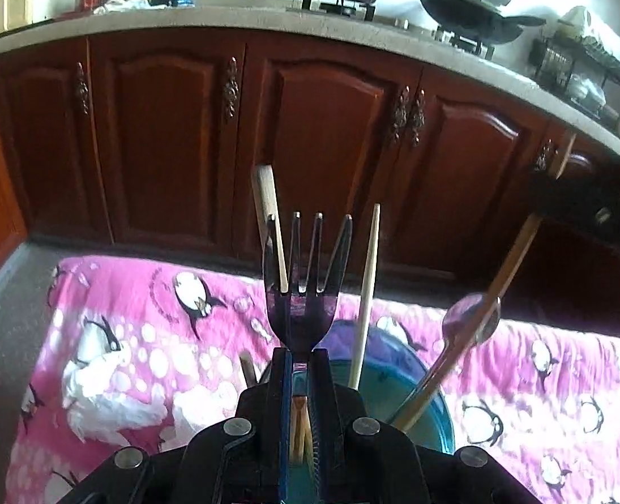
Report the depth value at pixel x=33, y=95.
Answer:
Pixel x=33, y=95 lies at roughly 66.9 cm from the camera.
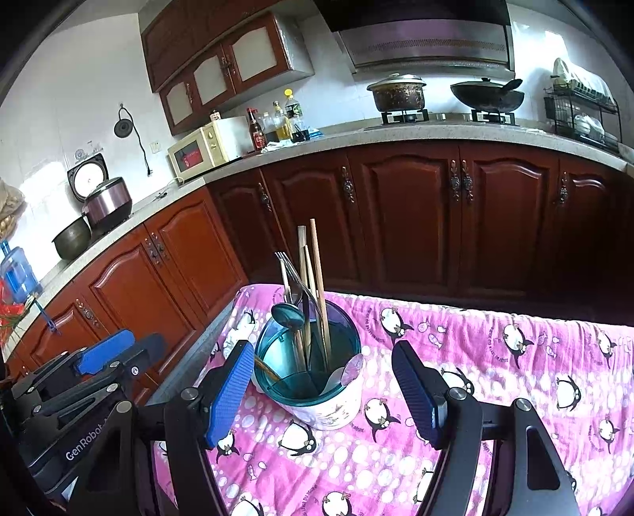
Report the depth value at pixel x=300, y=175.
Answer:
Pixel x=300, y=175 lies at roughly 92.9 cm from the camera.
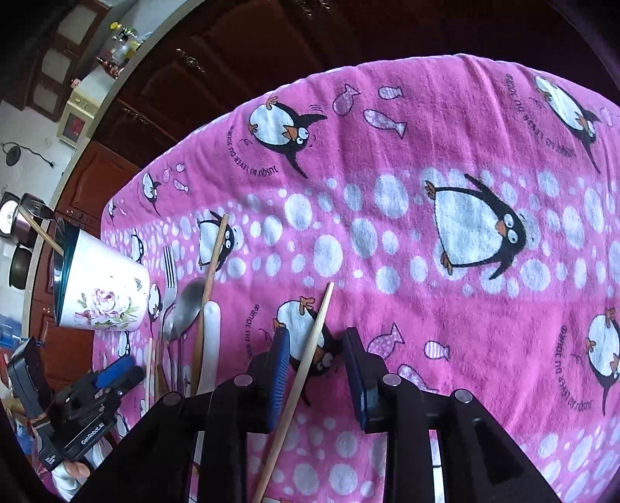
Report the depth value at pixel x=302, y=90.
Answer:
Pixel x=302, y=90 lies at roughly 12.0 cm from the camera.
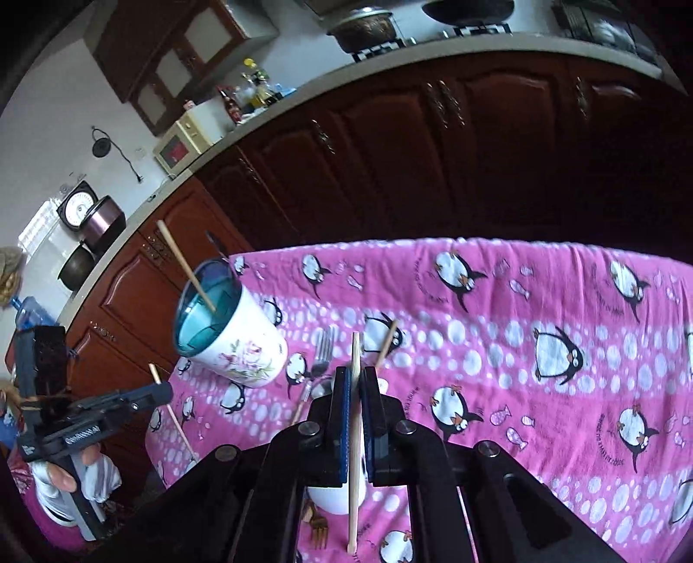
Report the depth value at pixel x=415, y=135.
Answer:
Pixel x=415, y=135 lies at roughly 68.1 cm from the camera.
